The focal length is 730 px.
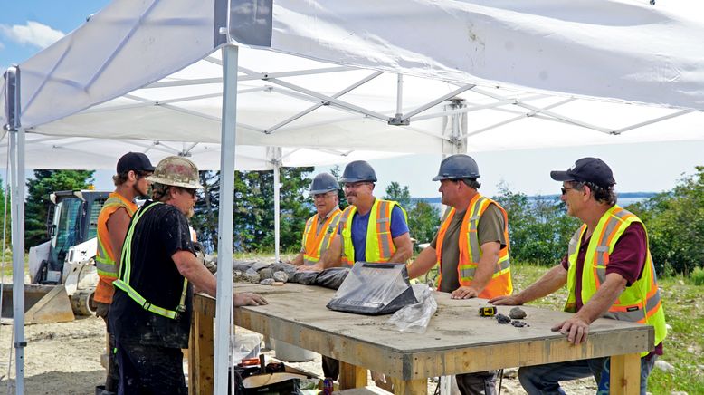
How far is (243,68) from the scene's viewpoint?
615 centimetres

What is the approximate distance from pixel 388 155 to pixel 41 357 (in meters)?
5.15

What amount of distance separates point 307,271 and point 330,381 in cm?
77

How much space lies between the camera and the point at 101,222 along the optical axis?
5.17 metres

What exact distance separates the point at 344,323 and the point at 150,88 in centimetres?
409

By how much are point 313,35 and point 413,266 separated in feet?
9.11

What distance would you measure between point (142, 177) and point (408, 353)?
3213mm

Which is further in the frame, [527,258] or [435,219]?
[435,219]

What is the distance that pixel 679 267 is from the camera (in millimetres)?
18891

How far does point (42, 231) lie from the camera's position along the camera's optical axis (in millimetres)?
29438

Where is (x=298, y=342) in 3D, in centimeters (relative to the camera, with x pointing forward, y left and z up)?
(334, 25, -66)

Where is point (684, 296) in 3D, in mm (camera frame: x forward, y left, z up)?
(11883, -5404, -1610)

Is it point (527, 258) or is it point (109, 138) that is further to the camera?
point (527, 258)

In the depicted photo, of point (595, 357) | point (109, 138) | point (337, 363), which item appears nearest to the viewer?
point (595, 357)

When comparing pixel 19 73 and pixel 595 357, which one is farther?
pixel 19 73

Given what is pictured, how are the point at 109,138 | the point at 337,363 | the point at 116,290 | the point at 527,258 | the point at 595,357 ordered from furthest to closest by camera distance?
the point at 527,258 > the point at 109,138 > the point at 337,363 > the point at 116,290 > the point at 595,357

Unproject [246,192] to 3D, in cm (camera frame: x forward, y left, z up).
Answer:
(2962, 427, 20)

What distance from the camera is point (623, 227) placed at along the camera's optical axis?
3559 millimetres

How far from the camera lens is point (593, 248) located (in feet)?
12.1

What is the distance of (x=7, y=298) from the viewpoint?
11.6m

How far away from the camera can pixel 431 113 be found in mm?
6863

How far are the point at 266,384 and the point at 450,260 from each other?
4.88ft

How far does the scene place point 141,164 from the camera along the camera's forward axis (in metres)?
5.26
